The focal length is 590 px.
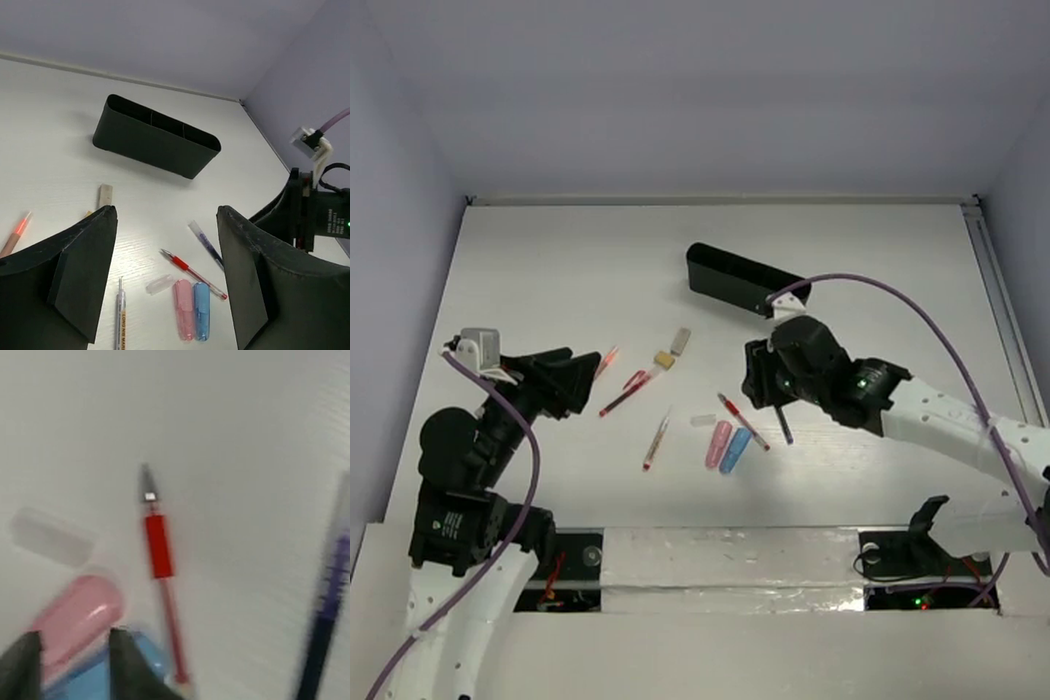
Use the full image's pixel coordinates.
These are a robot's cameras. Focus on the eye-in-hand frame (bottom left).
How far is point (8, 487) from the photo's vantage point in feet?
0.971

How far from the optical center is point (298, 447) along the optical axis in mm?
272

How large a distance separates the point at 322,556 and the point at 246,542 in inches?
1.30

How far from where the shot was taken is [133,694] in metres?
0.101

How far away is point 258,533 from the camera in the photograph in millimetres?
273

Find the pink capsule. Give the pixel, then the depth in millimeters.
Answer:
(75,617), 277 millimeters

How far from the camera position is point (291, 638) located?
0.268 meters

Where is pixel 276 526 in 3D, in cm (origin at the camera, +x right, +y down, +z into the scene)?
(4.4, 0.1, 27.2)

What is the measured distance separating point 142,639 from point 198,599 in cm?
3.3

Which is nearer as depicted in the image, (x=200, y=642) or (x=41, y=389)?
(x=200, y=642)

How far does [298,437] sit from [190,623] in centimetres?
9.7

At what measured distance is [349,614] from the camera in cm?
26.5

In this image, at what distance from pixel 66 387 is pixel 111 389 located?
0.023 meters

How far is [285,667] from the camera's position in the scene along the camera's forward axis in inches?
10.55

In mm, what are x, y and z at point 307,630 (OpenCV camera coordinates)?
(58, 47, 267)

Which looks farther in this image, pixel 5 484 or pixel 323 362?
pixel 5 484

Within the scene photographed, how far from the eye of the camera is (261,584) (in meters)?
0.272

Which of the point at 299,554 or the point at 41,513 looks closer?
the point at 299,554
